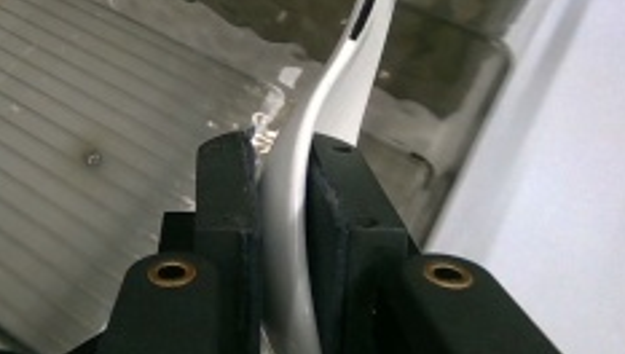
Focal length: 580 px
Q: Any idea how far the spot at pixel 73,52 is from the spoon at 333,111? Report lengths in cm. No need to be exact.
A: Looks like 20 cm.
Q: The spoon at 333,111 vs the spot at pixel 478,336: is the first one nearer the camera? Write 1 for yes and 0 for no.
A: 0
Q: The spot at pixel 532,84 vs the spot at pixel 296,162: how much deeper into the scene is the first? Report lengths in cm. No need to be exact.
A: Roughly 18 cm farther from the camera.
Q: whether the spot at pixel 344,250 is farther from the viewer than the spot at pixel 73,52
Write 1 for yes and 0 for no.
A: 0
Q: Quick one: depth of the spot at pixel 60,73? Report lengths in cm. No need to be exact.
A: It's 26 cm away.
